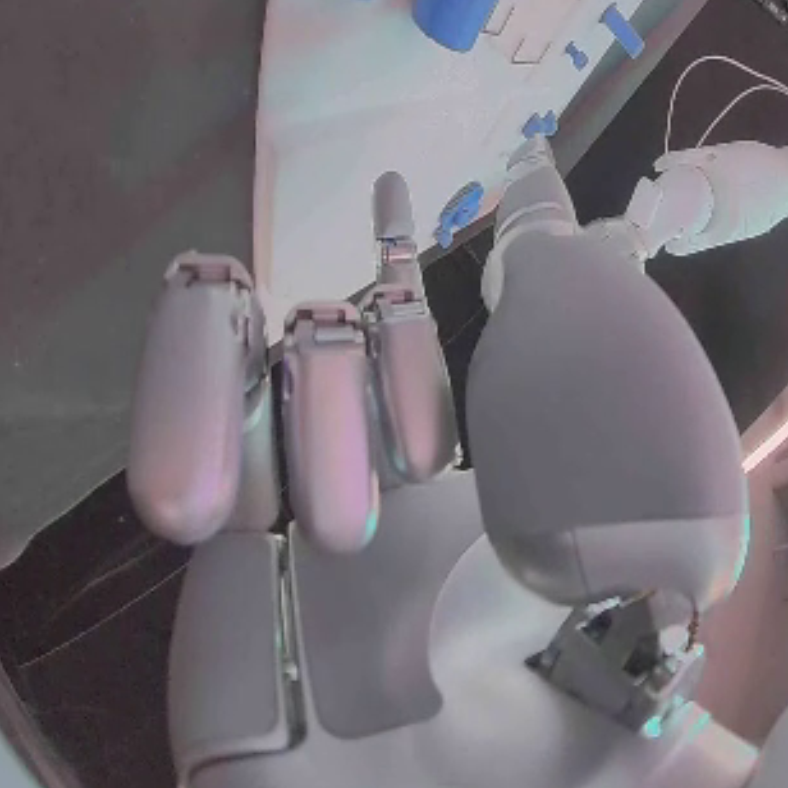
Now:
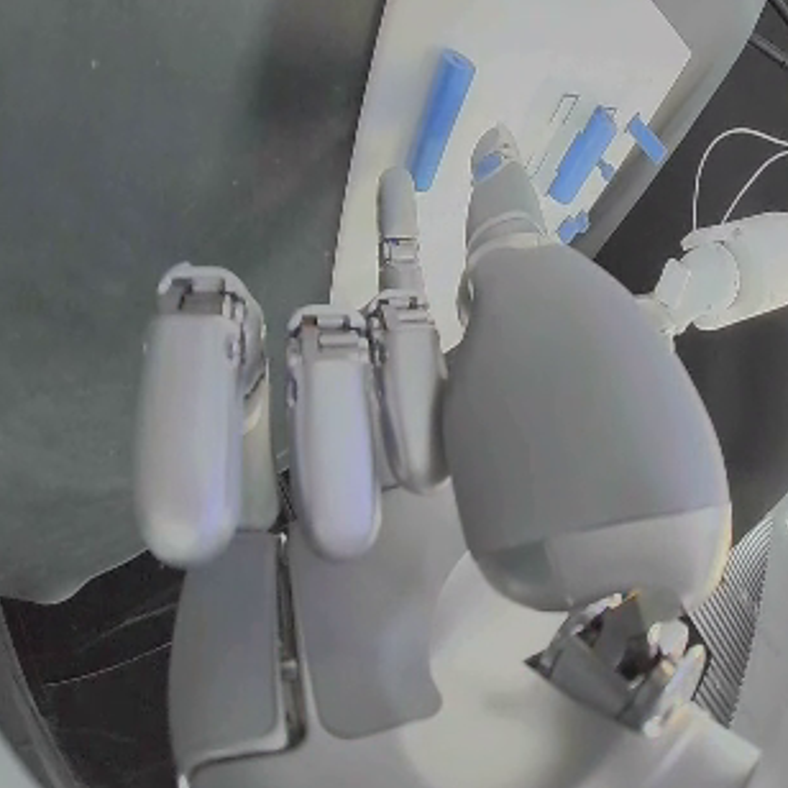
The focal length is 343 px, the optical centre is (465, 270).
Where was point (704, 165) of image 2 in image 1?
[679, 87]
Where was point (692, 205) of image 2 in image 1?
[665, 127]
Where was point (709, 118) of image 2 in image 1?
[686, 45]
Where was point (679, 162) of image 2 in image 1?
[653, 85]
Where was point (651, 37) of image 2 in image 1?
out of view
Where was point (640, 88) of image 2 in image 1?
out of view
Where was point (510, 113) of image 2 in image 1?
out of view
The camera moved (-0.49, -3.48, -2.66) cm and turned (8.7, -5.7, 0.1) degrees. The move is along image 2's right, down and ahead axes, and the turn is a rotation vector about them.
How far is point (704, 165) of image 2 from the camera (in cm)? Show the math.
In image 1: (679, 87)
Lens distortion: too large to triangulate
Estimated depth ≈ 65.6 cm
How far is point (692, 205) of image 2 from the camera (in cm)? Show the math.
In image 1: (665, 127)
Lens distortion: too large to triangulate
Estimated depth ≈ 69.3 cm
